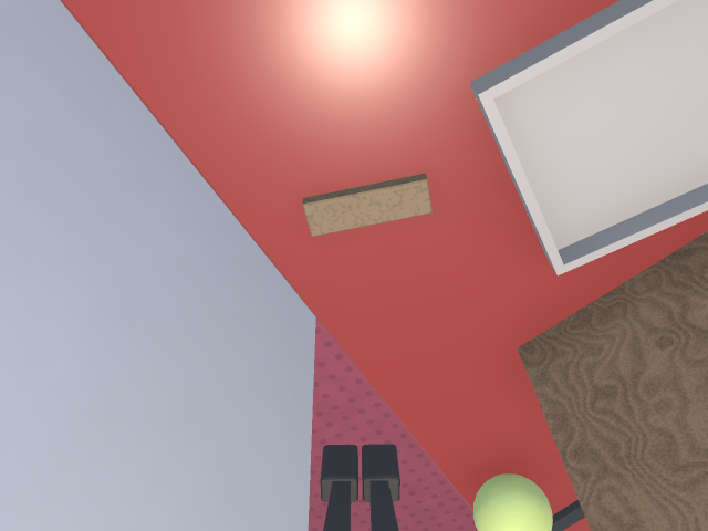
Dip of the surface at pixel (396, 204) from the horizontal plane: 0 deg
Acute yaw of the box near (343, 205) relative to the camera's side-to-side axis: 12 deg
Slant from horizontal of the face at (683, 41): 0 deg
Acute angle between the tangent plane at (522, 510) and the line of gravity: 27 deg
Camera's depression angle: 56 deg
